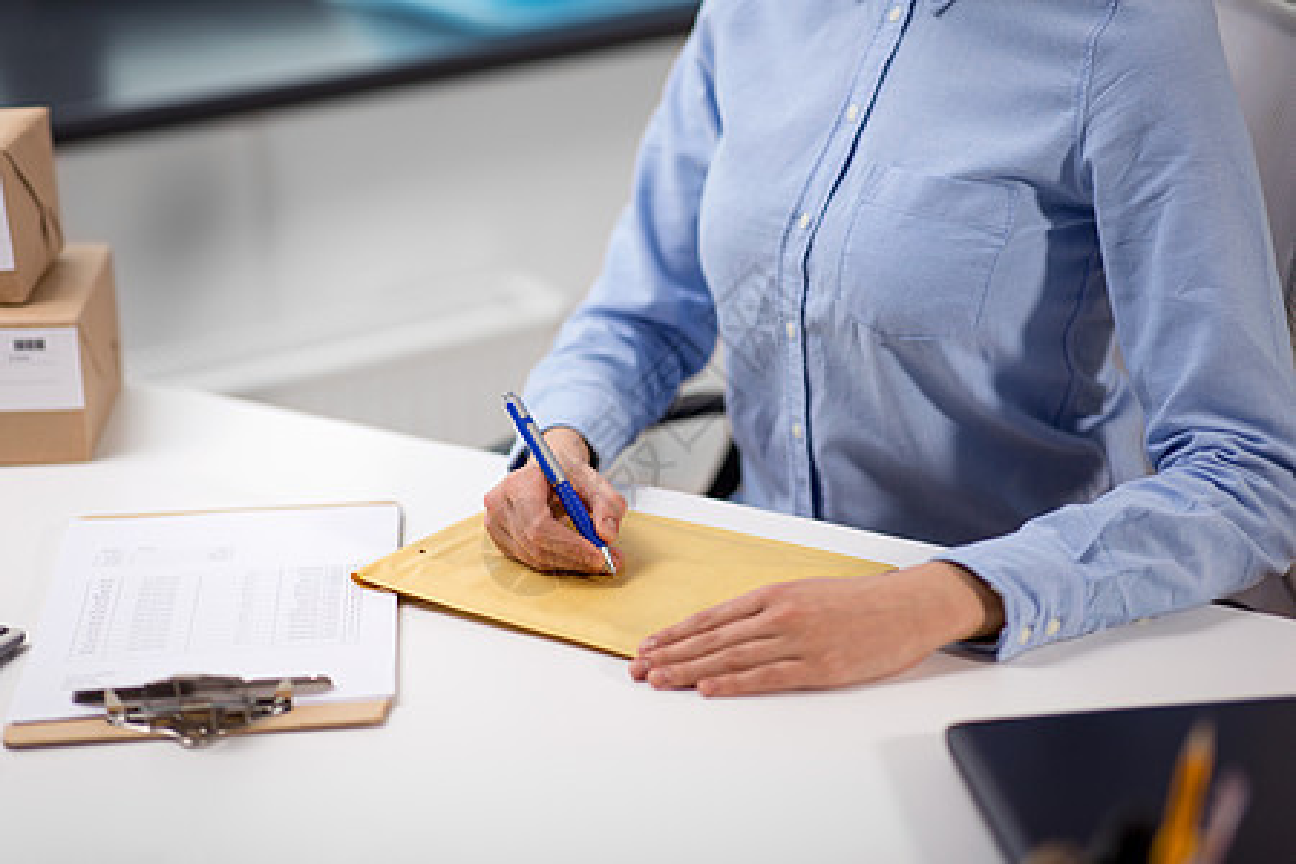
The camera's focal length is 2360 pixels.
Q: Straight-line distance, the manila envelope at (x=597, y=600) to the spot at (x=1136, y=200) (meters)? Tell me briefly.
A: Approximately 0.35 meters.
Q: Please report the distance between the lens and the manila envelope at (x=597, y=600). Measure in meters. Tell me briefly.
A: I'd say 1.22 meters.
Q: Estimate how far from the lens the spot at (x=1136, y=200) is. Measure in meters. Tell me briefly.
A: Approximately 1.24 meters.
Q: What is the depth value of the blue ballpoint pen at (x=554, y=476) (meters)? Tell me briefly.
A: Roughly 1.26 meters.
Q: For this image, determine the depth of the spot at (x=119, y=635). Measure in meters. Tell me briefly.
A: Roughly 1.20 meters from the viewpoint.
Q: does the camera sit more than 0.8 meters from the spot at (x=50, y=692)
A: Yep.
Q: distance from camera to the spot at (x=819, y=122) (meters)? Tell me briefly.
A: It's roughly 1.37 meters from the lens.
